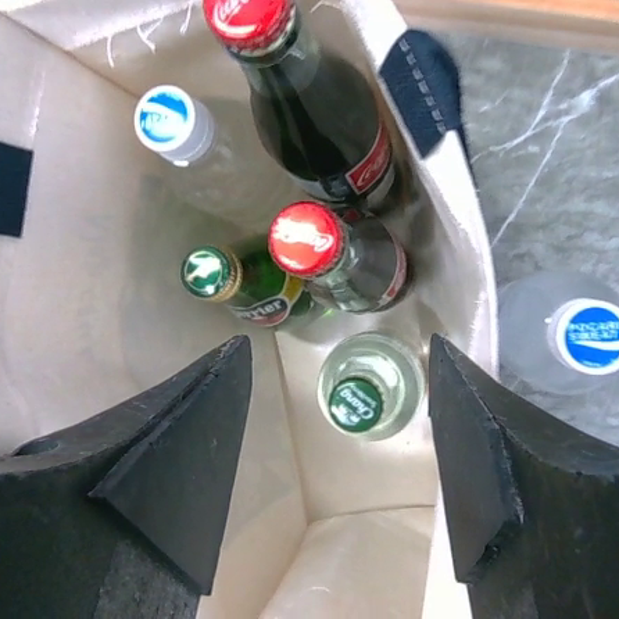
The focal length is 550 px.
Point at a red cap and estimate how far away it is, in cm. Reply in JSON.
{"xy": [307, 231], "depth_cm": 19.5}
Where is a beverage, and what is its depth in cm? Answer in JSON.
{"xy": [315, 113], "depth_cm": 22.4}
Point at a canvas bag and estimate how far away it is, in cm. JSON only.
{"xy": [70, 314], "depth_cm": 27.4}
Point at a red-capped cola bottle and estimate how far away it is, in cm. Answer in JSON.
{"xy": [371, 285], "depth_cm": 27.1}
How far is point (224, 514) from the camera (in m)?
0.12
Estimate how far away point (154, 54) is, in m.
0.24
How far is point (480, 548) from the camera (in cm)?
8.3
